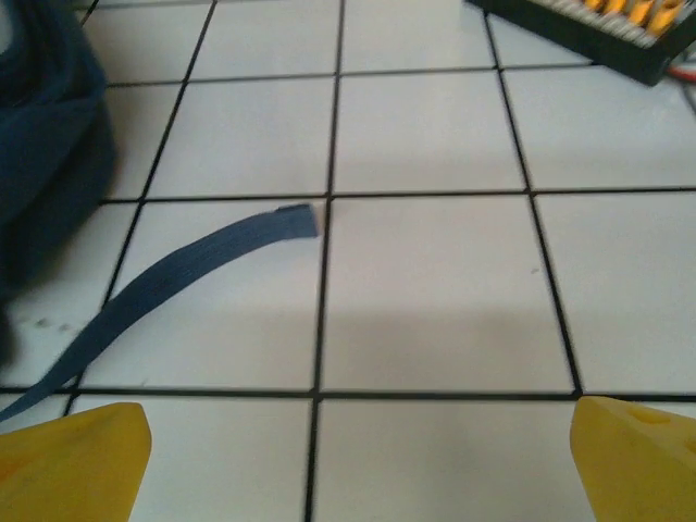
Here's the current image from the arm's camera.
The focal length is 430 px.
### What is the distance between the camera and the spot at (552,203) (mm)?
It's 207 millimetres away.

### Compare the spot at (419,37) with the spot at (520,299): which one is closer to the camera?
Closer: the spot at (520,299)

### what depth is the spot at (670,462) at
[mm]
65 millimetres, roughly.

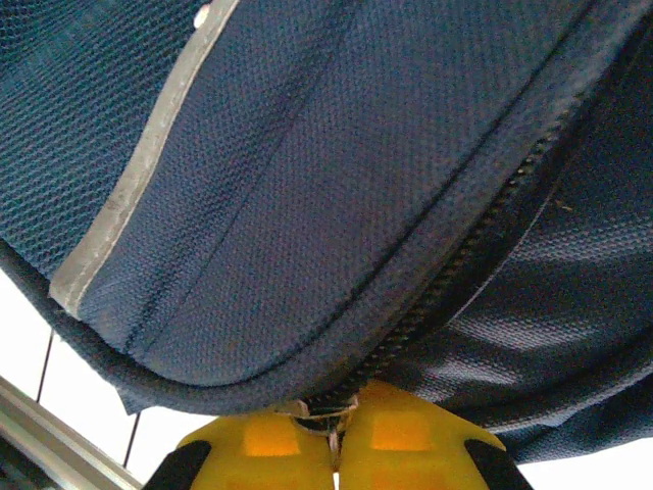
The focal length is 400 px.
### What is the distance between the camera and the spot at (401,411) (mm)?
It's 72 millimetres away.

### what depth is the spot at (297,408) at
[mm]
71 millimetres, roughly.

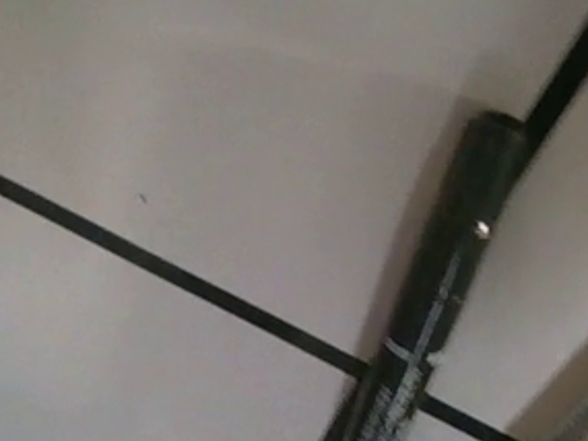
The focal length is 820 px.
### What is the distance between the camera and the spot at (492,404) (mm)?
It's 127 millimetres away.

### what depth is the spot at (155,126) at
[mm]
121 millimetres, roughly.

